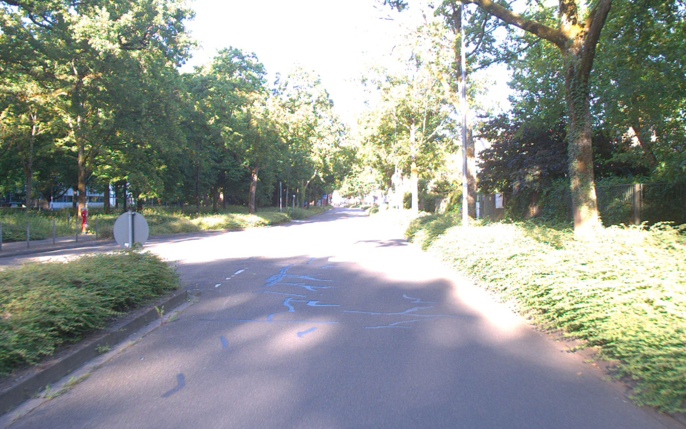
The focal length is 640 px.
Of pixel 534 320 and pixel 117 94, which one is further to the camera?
pixel 117 94

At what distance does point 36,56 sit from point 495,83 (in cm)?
2551

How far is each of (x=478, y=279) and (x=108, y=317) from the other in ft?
22.7

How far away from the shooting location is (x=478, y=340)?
710 centimetres

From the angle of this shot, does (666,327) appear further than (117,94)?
No

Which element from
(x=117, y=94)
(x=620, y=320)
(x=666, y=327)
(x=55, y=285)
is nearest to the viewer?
(x=666, y=327)

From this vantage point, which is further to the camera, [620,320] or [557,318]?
[557,318]

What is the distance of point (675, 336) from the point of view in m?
5.20

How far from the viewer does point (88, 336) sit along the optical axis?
21.8 feet

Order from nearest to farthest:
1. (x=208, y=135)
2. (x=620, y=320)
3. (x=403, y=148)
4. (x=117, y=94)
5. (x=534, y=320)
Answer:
(x=620, y=320) < (x=534, y=320) < (x=117, y=94) < (x=403, y=148) < (x=208, y=135)

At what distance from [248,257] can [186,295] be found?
6.97m

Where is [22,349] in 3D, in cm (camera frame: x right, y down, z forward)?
(-267, 107, 537)

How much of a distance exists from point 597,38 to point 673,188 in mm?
9497

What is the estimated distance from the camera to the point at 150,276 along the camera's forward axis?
920 cm

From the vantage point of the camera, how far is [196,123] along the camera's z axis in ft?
151

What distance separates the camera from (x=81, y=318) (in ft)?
21.5

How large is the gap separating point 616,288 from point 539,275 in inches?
92.1

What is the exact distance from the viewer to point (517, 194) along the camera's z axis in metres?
30.5

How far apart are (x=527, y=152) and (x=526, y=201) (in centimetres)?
267

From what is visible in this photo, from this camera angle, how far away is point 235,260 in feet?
52.8

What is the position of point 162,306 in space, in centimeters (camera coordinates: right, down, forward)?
(-244, 119, 872)

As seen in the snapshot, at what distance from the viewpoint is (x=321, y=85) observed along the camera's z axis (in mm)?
47038

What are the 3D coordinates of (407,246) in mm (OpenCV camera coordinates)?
(2150, 1017, 21327)
